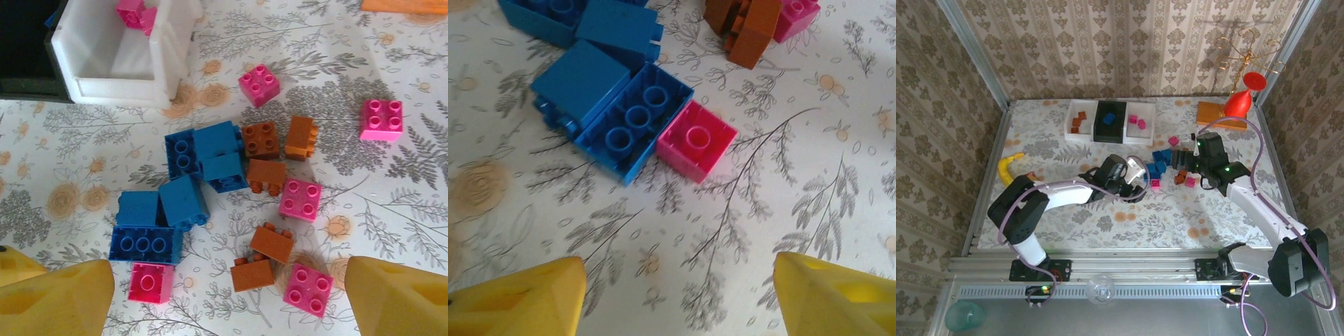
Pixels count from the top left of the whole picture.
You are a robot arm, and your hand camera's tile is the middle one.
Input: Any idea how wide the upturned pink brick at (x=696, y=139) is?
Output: 3.1 cm
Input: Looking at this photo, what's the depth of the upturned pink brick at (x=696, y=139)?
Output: 14.8 cm
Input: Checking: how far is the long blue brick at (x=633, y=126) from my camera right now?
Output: 14.0 cm
